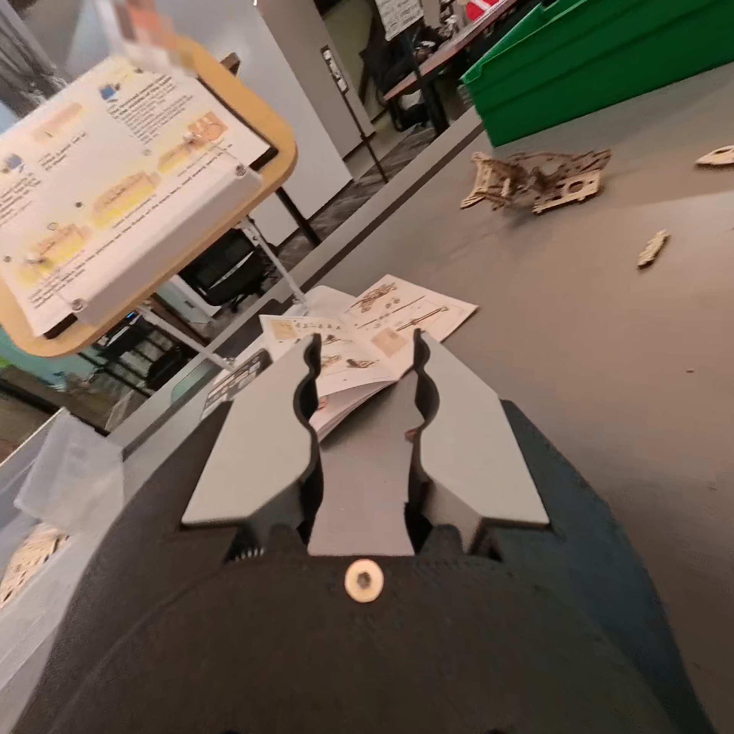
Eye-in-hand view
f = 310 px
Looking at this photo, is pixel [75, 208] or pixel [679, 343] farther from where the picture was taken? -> pixel [75, 208]
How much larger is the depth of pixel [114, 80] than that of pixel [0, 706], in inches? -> 3.3 in
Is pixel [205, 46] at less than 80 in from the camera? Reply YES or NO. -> NO
